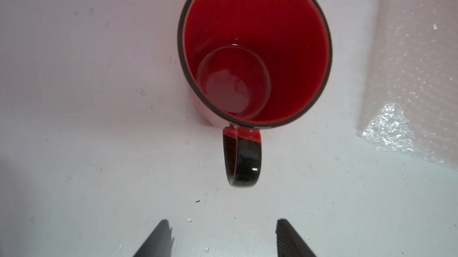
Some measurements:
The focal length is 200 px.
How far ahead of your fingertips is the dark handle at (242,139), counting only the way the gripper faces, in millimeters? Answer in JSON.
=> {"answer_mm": 33}
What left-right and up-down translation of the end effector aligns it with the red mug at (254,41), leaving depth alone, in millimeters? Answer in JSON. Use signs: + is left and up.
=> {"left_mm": -29, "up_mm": 67}
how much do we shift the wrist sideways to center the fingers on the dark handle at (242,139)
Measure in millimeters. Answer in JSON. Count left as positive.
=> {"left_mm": -11}
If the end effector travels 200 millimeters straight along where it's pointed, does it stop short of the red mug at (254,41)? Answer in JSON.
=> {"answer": false}
